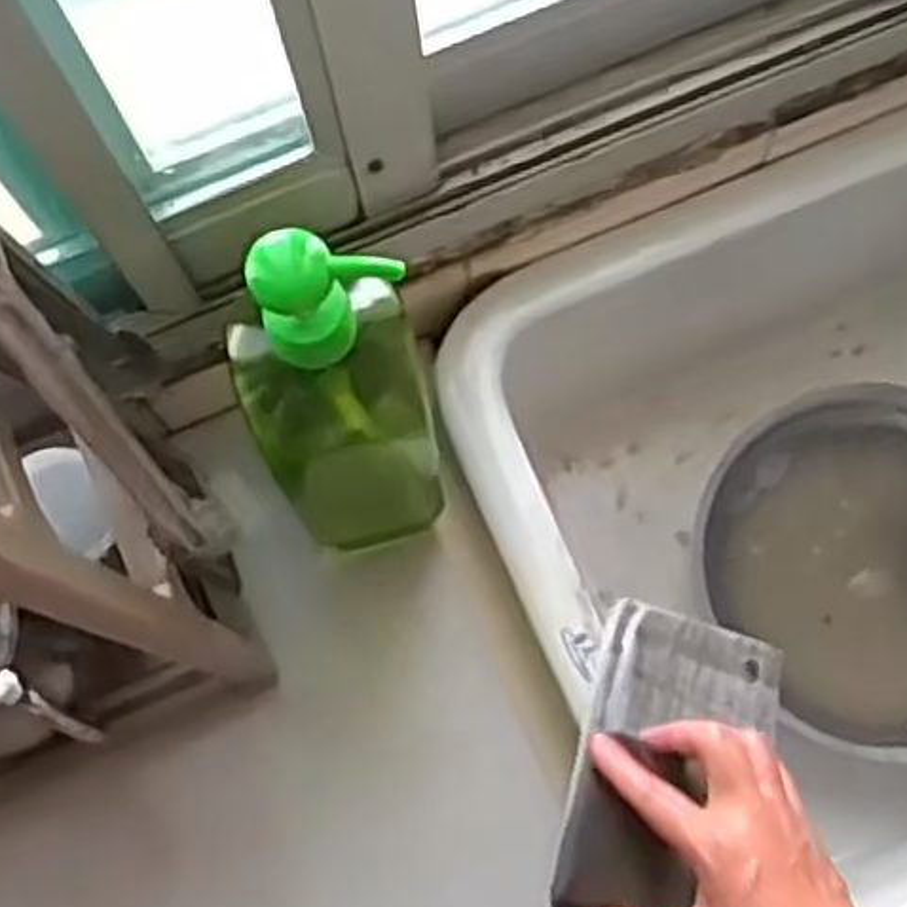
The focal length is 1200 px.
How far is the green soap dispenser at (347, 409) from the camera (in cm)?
57.0
